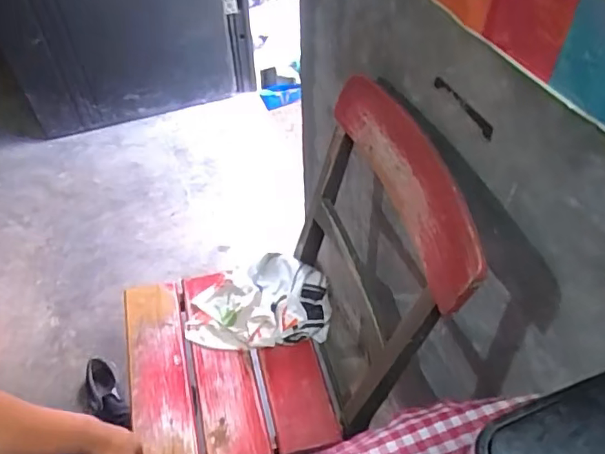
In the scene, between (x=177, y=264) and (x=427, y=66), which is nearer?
(x=427, y=66)

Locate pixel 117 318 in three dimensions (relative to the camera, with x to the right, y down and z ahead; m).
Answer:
(-0.555, 0.274, 1.510)

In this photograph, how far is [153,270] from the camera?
5.559 ft

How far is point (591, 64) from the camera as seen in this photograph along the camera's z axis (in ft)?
1.547

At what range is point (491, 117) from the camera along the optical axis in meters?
0.619

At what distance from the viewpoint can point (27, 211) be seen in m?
1.820

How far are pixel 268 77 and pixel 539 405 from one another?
2042mm

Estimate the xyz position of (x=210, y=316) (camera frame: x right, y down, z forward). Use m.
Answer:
(-0.192, 0.184, 1.052)

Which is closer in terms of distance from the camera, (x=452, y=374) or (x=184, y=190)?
(x=452, y=374)

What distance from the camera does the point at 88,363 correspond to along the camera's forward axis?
140.3 cm

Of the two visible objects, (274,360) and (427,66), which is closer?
(427,66)

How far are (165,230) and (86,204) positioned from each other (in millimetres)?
325

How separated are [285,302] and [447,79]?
551 mm

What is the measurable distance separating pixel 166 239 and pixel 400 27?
3.978ft

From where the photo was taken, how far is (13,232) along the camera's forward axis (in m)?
1.710

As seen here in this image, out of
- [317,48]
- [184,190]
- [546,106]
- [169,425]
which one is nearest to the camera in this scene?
[546,106]

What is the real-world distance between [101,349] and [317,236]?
78.9cm

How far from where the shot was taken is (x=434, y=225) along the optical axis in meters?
0.673

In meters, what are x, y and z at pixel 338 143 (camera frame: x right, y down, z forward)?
(0.061, -0.146, 0.896)

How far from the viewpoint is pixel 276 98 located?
2262mm

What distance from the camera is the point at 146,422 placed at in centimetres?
93.4

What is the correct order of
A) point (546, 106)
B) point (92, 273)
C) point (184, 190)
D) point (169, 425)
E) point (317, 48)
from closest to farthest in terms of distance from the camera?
point (546, 106)
point (169, 425)
point (317, 48)
point (92, 273)
point (184, 190)

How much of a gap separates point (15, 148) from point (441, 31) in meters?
1.900
